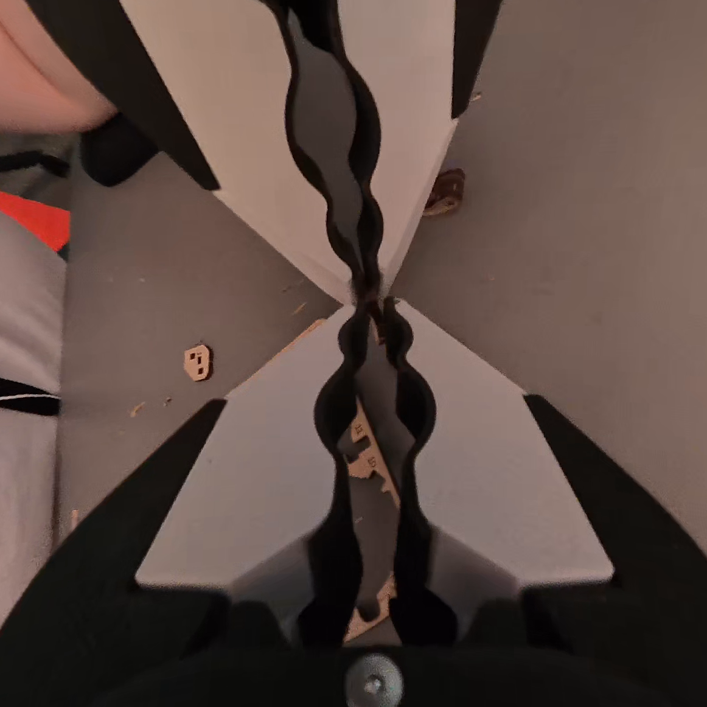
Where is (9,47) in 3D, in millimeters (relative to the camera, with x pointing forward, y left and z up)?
(294, 199, 179)

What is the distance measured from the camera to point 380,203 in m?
0.127

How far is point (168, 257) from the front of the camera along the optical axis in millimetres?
298

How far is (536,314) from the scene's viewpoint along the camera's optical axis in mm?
158

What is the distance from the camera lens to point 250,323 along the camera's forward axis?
9.52 inches

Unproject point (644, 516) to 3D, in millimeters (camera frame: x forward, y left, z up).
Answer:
(70, -43, -24)

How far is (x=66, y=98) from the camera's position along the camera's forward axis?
322mm

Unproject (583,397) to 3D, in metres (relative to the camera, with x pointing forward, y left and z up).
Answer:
(0.144, -0.069, -0.013)

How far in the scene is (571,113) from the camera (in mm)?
165

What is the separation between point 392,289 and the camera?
19.4 cm

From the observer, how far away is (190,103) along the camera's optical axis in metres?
0.099

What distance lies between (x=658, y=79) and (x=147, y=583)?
0.191 meters

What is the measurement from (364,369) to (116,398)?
178 millimetres

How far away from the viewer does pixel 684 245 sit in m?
0.135
